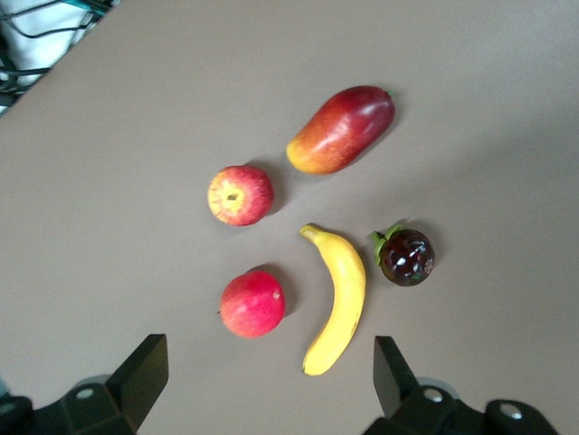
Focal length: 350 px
I need to move sideways to line up with the apple, and the move is 4.6 cm left.
The plain red fruit is positioned to the gripper's left.
The banana sits 24.7 cm from the gripper's fingertips.
Along the tool axis, the plain red fruit sits beyond the tool tip by 22.8 cm.
The apple is at a depth of 37.6 cm.
